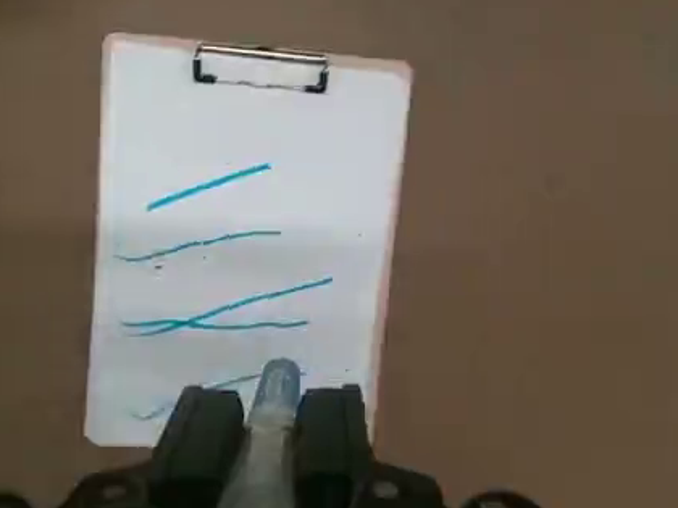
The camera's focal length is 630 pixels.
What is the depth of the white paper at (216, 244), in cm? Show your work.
True size ≈ 21.7 cm
Edges: (99, 239), (390, 253)
Size in pixels = √((390 − 99)² + (253 − 239)²) = 291 px
Distance from the camera = focal length × true size ÷ size in pixels = 630 × 21.7 ÷ 291 = 47.0 cm
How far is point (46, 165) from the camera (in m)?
0.440
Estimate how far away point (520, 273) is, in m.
0.504
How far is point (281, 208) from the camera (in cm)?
46.6
